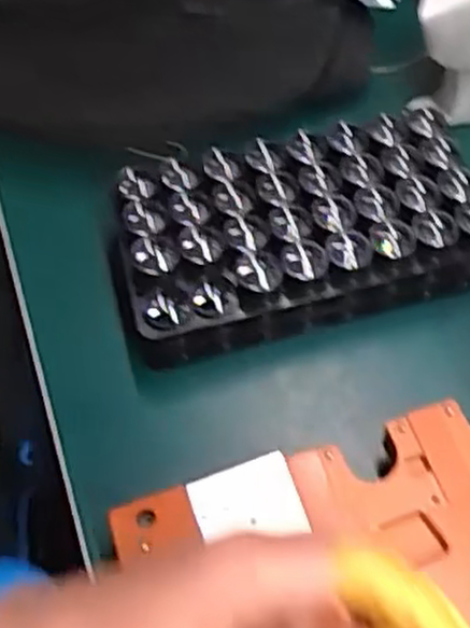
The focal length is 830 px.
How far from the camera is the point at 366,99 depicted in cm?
53.5

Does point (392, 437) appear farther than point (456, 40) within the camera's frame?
No

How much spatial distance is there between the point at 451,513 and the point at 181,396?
5.92 inches

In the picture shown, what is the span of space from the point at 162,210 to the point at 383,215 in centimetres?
11.4

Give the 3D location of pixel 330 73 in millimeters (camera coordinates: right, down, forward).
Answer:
(62, -157, 528)

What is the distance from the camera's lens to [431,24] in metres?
0.45

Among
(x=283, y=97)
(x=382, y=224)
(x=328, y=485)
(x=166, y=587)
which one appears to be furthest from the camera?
(x=283, y=97)

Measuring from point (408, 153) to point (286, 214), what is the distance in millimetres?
78

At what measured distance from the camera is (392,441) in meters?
0.38

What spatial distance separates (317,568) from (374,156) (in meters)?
0.25

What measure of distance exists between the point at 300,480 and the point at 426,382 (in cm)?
9.8

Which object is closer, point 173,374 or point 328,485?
point 328,485

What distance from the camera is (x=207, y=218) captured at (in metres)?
0.43

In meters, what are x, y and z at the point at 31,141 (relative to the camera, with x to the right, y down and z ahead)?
(-0.122, -0.103, 0.499)

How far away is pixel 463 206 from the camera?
0.42 meters

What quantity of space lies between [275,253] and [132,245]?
0.235 ft

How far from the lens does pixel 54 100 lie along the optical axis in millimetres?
501

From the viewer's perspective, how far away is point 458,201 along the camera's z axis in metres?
0.42

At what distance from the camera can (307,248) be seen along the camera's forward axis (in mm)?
415

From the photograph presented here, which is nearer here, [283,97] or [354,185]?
[354,185]

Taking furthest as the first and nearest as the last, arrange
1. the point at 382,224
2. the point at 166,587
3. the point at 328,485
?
the point at 382,224
the point at 328,485
the point at 166,587

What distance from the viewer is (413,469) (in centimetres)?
37.7

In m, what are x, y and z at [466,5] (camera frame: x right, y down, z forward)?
(0.126, -0.168, 0.434)
